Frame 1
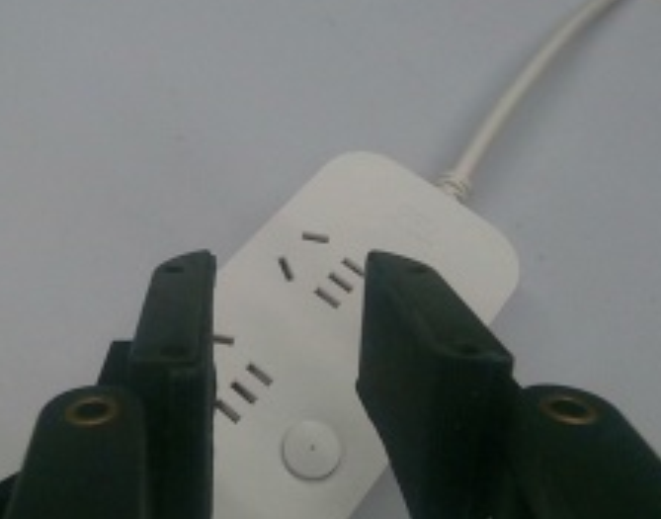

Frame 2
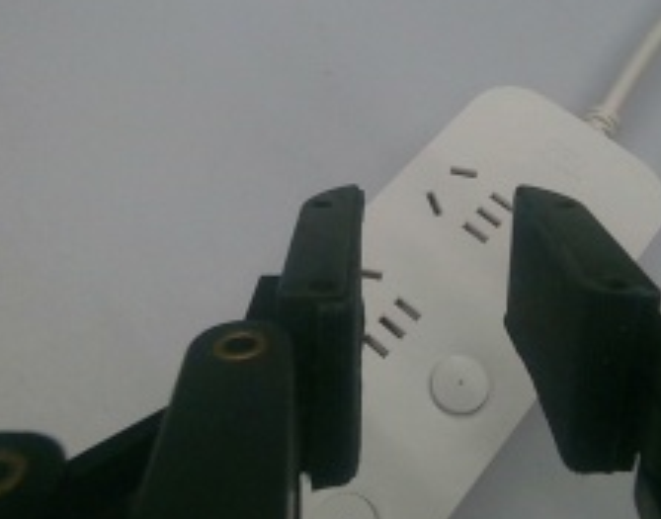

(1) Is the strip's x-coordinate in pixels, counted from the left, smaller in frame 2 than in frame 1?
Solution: no
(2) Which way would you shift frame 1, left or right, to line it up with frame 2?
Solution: right
